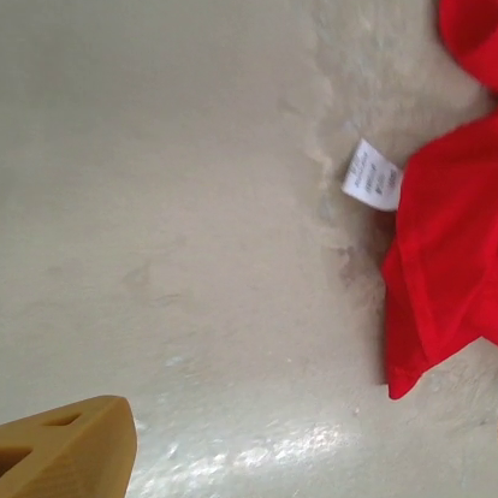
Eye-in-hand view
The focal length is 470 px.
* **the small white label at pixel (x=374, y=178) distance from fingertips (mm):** 145
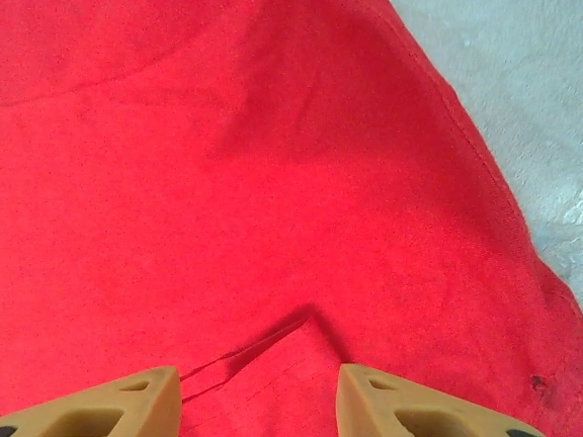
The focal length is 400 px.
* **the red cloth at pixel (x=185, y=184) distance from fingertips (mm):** 97
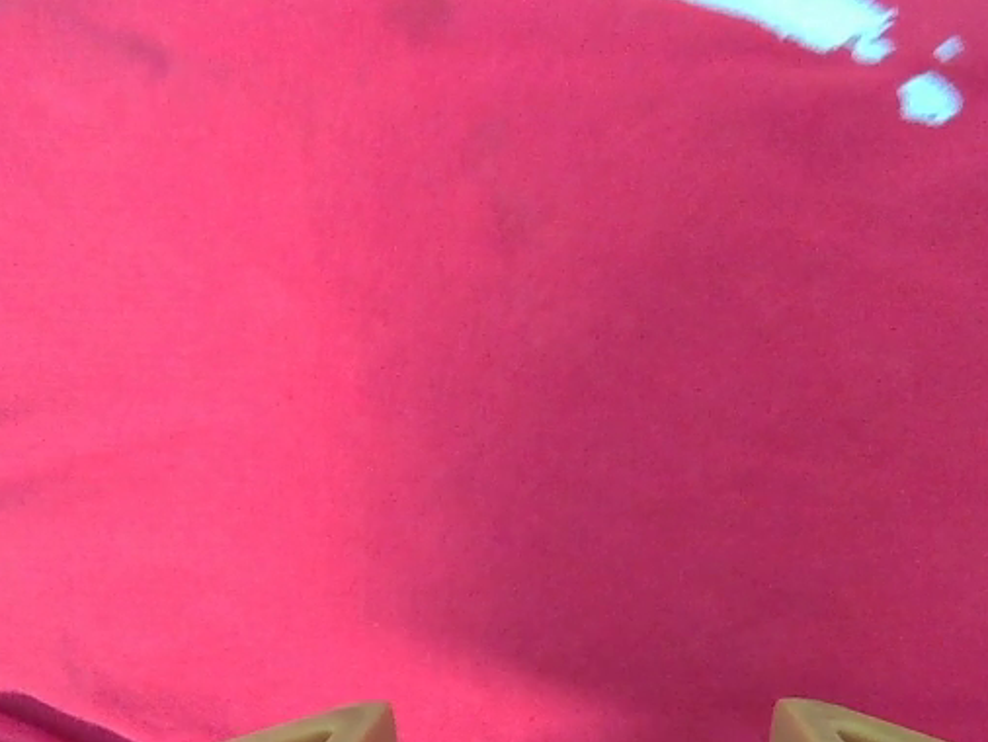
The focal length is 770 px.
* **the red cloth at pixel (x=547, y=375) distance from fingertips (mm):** 49
